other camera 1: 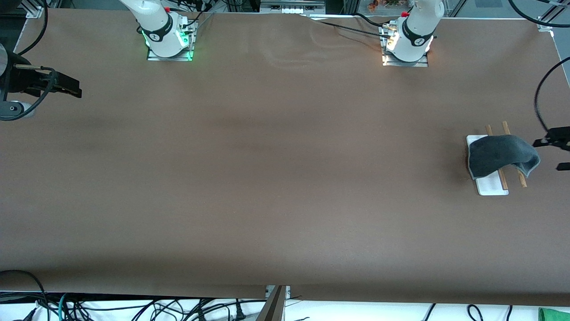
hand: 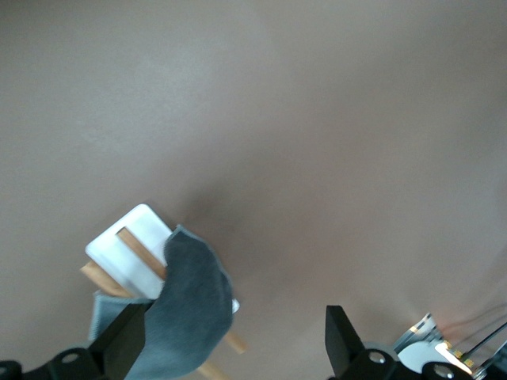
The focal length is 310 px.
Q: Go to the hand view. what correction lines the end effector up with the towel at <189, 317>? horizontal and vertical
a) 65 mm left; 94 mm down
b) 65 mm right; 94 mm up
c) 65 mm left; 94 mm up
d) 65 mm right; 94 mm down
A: a
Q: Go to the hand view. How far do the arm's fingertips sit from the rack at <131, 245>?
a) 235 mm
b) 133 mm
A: a
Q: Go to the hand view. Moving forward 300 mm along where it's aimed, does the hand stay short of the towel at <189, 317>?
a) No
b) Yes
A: a
